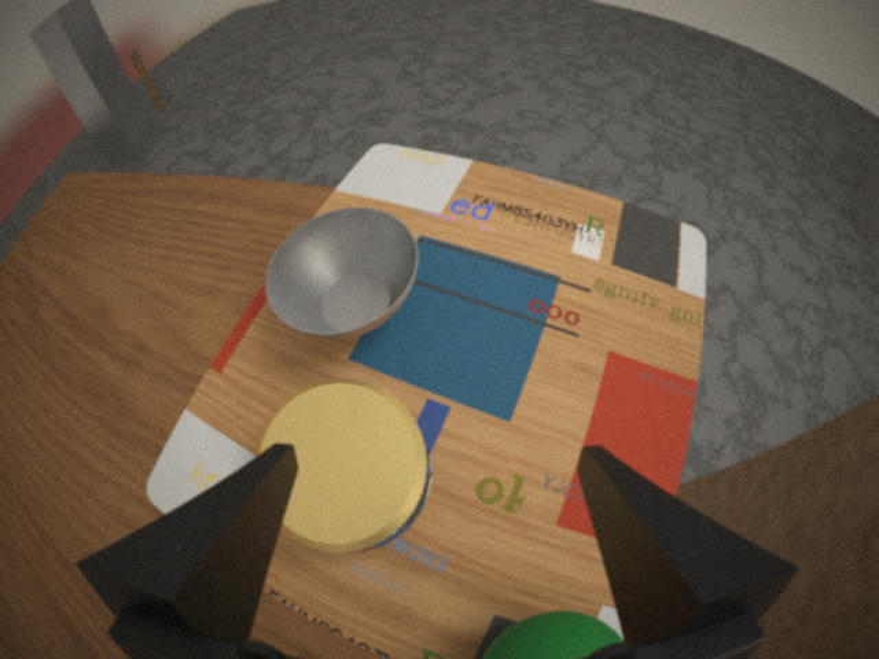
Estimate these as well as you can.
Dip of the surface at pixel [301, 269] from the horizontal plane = 60°
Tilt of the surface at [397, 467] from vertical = 90°
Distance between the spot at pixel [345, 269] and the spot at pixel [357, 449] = 0.13m
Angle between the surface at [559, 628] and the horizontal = 64°
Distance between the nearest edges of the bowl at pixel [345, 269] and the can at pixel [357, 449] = 0.02m
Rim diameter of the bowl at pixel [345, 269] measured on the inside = 0.09m
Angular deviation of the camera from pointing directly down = 29°
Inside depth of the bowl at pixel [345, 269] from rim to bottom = 0.04m
